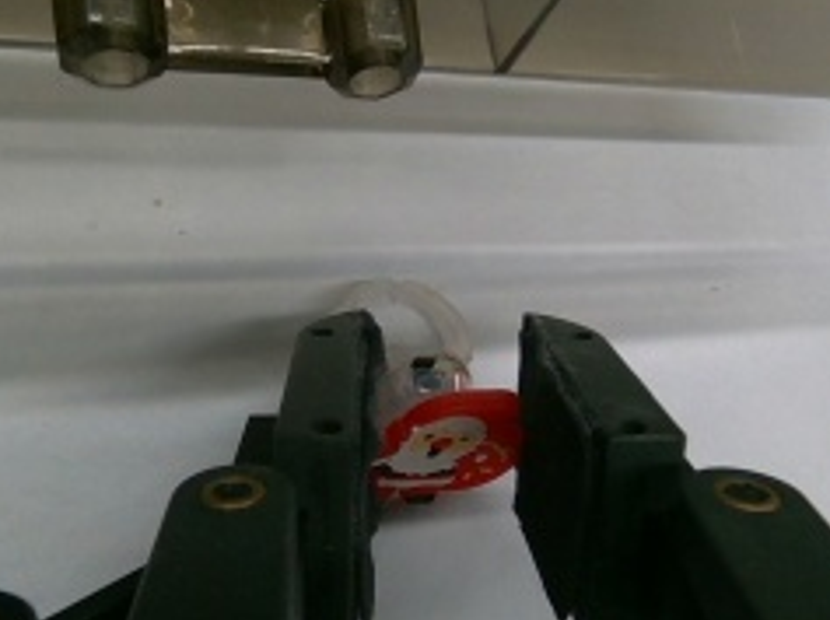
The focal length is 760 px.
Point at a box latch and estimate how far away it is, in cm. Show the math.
Position in the image: (232, 19)
Edges: (54, 26), (418, 26)
Size in pixels = 418 - 54 = 364 px
Physical size: about 3.3 cm
Depth = focal length * physical size / size in pixels = 760 * 3.3 / 364 = 6.9 cm
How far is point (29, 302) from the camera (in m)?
0.103
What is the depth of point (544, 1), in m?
0.084
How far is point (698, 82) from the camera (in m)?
0.108
